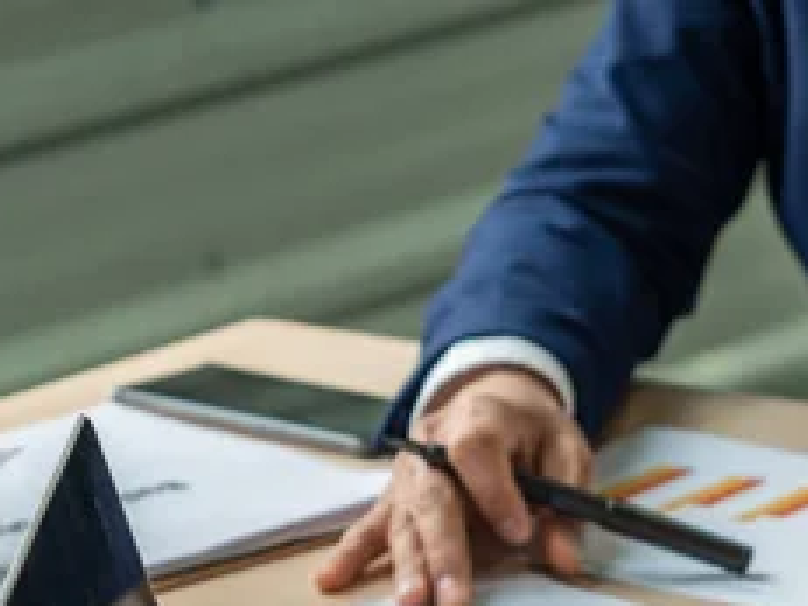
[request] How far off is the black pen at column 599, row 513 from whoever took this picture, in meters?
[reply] That's 1.89 m.
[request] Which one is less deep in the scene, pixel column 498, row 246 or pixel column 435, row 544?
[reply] Pixel column 435, row 544, I think.
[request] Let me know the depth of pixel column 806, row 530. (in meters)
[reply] Depth: 1.92 m.
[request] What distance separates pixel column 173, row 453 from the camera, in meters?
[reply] Depth: 2.07 m.
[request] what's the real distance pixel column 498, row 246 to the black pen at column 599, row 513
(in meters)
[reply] Roughly 0.29 m.
